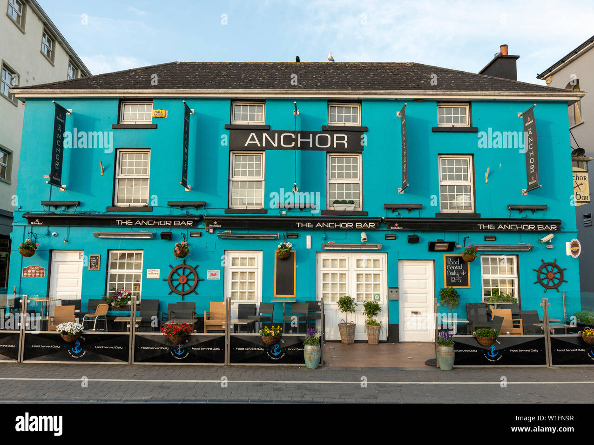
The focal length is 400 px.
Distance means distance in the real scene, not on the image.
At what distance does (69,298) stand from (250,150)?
7508 mm

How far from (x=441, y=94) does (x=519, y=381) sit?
9.72 m

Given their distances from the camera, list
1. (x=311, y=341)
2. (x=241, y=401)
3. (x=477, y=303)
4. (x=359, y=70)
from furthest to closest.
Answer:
(x=359, y=70)
(x=477, y=303)
(x=311, y=341)
(x=241, y=401)

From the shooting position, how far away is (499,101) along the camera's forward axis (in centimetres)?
1443

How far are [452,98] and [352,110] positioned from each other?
3592 millimetres

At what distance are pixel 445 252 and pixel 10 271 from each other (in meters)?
14.8

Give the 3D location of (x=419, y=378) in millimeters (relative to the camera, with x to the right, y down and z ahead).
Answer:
(2783, 3563, 9087)

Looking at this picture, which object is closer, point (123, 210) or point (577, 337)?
point (577, 337)

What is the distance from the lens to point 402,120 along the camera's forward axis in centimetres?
1373

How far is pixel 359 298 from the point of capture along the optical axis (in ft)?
44.6

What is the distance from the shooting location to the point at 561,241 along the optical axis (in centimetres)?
1370

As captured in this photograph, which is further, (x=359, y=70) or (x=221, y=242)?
(x=359, y=70)

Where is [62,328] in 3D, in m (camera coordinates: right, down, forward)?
(-5.74, 2.59, 9.72)

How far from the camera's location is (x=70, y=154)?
1402cm

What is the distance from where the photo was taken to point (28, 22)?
21150 mm

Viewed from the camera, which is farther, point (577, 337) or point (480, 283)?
point (480, 283)

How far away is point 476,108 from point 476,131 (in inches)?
36.0

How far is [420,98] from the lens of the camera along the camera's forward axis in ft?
46.9

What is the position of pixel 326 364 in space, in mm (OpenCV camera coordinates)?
(748, 3667, 10255)

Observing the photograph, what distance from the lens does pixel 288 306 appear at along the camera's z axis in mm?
13405

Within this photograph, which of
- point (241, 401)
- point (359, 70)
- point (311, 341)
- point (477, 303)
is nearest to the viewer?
point (241, 401)

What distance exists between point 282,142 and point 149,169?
15.8 ft

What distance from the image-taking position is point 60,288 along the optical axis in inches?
533
